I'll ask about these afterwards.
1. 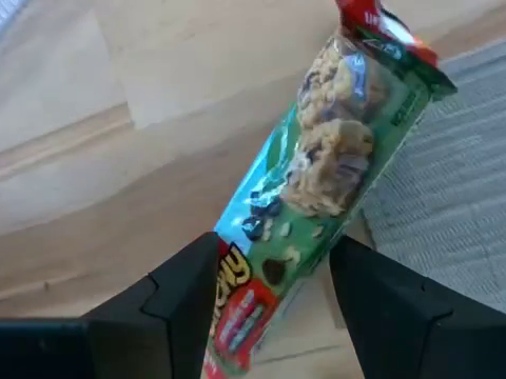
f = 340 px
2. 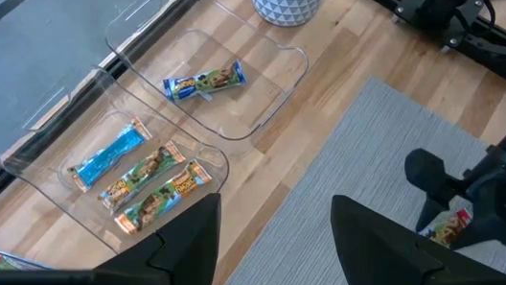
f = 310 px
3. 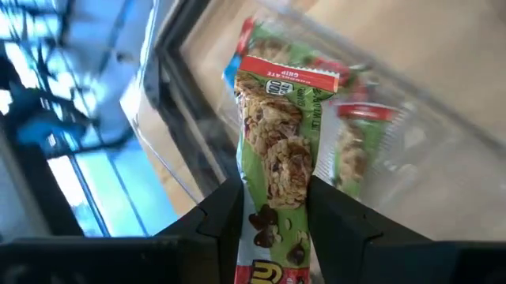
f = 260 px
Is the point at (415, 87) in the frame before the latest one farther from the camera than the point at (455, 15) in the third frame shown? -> yes
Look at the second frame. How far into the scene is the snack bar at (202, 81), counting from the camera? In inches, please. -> 20.0 in
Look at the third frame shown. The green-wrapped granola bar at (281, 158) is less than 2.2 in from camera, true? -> no
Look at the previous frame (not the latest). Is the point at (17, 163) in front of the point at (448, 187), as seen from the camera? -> no
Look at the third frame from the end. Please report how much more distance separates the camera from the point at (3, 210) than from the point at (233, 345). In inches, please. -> 1.5 in
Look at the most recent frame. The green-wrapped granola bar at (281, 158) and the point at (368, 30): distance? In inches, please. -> 6.5 in
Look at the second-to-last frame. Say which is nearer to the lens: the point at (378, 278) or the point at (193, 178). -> the point at (378, 278)
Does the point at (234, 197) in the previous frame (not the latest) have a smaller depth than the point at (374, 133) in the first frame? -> no
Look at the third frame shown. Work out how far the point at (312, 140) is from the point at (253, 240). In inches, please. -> 1.7 in
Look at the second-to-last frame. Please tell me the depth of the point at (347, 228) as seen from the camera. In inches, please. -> 3.6 in
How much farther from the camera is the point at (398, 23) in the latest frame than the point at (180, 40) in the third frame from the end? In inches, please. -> 3.0 in
